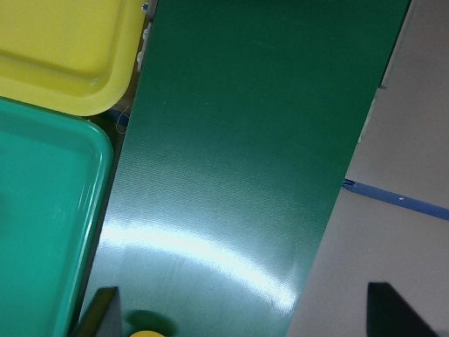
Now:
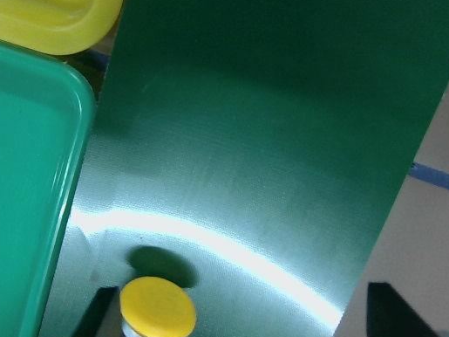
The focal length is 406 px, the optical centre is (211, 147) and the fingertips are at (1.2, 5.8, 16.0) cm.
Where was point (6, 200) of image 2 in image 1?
[41, 224]
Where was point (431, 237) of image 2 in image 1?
[370, 238]
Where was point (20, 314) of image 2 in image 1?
[52, 317]
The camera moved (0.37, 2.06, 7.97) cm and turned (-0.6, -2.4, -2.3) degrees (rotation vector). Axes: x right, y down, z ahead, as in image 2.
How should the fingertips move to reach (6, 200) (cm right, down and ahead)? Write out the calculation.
Match in image 1: (41, 224)
Lens distortion: small
With the camera's turn undone = (41, 224) rotated by (0.6, 2.4, 2.3) degrees = (58, 212)
Parallax in x = 58 − 6 = 52 px
Pixels from centre = 58 − 211 = -153 px
Depth = (focal length × move right − pixels from centre × move ahead) ÷ parallax = (406 × 0.37 − (-153) × 7.97) ÷ 52 = (150.22 − (-1219.41)) ÷ 52 = 1369.63 ÷ 52 = 26.3 cm
Right of the camera = (x − centre x) × depth ÷ focal length = (6 − 211) × 26.3 ÷ 406 = -13.3 cm
Down from the camera = (y − centre y) × depth ÷ focal length = (200 − 147) × 26.3 ÷ 406 = 3.4 cm
From the fingertips = (right, down, depth) − fingertips = (-13.3, 3.4, 26.3) − (1.2, 5.8, 16.0) = (-14.5, -2.4, 10.3) cm
Between the fingers? no
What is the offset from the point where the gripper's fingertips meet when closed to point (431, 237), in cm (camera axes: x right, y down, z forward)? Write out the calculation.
Match in image 1: (370, 238)
Lens distortion: small
With the camera's turn undone = (370, 238) rotated by (0.6, 2.4, 2.3) degrees = (386, 242)
Parallax in x = 386 − 431 = -45 px
Pixels from centre = 386 − 211 = 175 px
Depth = (focal length × move right − pixels from centre × move ahead) ÷ parallax = (406 × 0.37 − 175 × 7.97) ÷ (-45) = (150.22 − 1394.75) ÷ (-45) = -1244.53 ÷ (-45) = 27.7 cm
Right of the camera = (x − centre x) × depth ÷ focal length = (431 − 211) × 27.7 ÷ 406 = 15.0 cm
Down from the camera = (y − centre y) × depth ÷ focal length = (237 − 147) × 27.7 ÷ 406 = 6.1 cm
From the fingertips = (right, down, depth) − fingertips = (15.0, 6.1, 27.7) − (1.2, 5.8, 16.0) = (13.8, 0.3, 11.7) cm
Between the fingers? no
